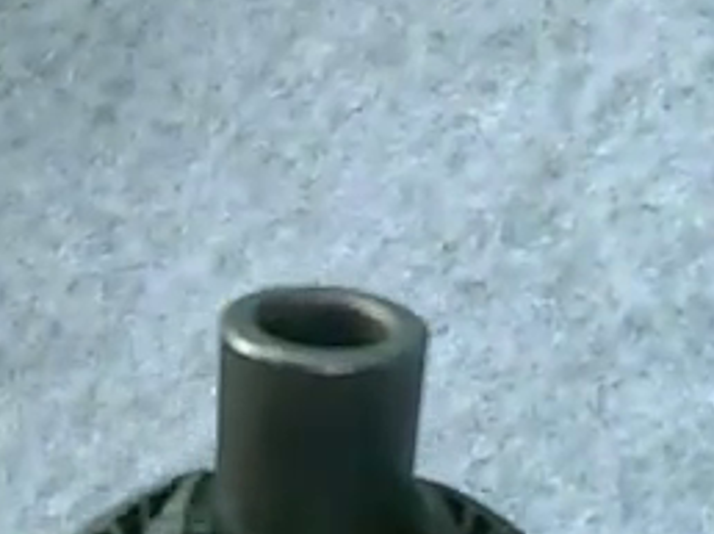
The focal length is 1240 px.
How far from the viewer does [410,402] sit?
0.107m

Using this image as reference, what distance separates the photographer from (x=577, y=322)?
19.8cm

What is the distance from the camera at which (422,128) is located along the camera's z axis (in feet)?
0.768

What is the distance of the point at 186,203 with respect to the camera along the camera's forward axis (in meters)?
0.249

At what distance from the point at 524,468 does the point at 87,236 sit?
11.2 centimetres

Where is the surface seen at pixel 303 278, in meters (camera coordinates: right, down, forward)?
(-0.010, 0.002, 0.227)

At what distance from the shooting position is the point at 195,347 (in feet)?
0.750

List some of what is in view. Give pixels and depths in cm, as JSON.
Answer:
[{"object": "sleeve", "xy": [316, 438], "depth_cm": 10.3}]

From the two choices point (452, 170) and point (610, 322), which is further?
point (452, 170)

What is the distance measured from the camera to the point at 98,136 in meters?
0.271

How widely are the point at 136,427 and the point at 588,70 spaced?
104mm

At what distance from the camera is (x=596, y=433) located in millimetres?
186

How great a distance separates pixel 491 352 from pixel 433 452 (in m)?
0.019

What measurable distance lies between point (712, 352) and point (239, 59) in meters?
0.126

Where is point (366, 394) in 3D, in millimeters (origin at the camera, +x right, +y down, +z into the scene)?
(1, 10, 102)

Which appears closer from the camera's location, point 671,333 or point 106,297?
point 671,333

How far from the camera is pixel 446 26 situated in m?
0.245
